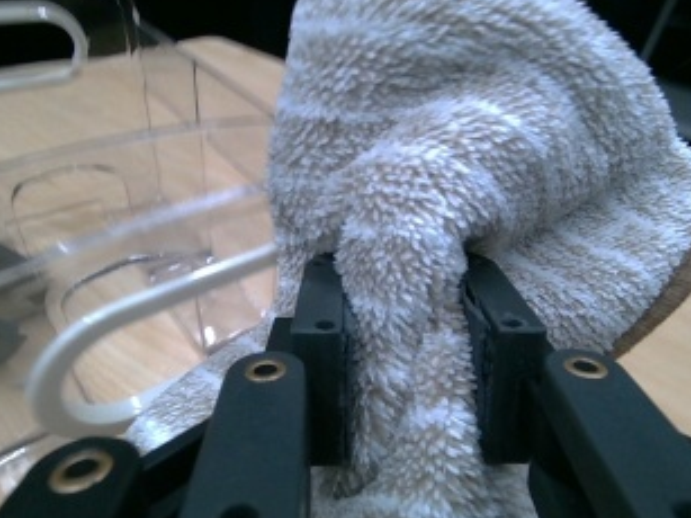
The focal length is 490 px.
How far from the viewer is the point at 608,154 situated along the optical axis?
92 mm

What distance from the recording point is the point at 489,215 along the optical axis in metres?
0.086

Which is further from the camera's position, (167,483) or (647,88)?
(647,88)

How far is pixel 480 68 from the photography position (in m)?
0.088

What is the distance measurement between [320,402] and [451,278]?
0.030 m

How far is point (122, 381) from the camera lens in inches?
9.56

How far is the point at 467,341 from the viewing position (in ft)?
0.267

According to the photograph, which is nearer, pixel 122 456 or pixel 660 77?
pixel 122 456

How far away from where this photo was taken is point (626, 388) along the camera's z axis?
0.200 ft

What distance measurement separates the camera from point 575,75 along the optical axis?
8.5 centimetres

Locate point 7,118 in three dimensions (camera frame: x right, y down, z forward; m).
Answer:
(-0.304, -0.127, 0.444)

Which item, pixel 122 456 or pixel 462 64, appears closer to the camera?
pixel 122 456

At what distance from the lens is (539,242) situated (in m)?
0.098

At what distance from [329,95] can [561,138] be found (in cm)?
4.4

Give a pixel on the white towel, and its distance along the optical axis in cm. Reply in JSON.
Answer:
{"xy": [489, 143], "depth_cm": 8.4}

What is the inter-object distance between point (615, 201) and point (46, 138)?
1.510ft

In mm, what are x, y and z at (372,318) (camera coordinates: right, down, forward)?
(5, 10, 83)

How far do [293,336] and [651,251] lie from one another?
0.072 m
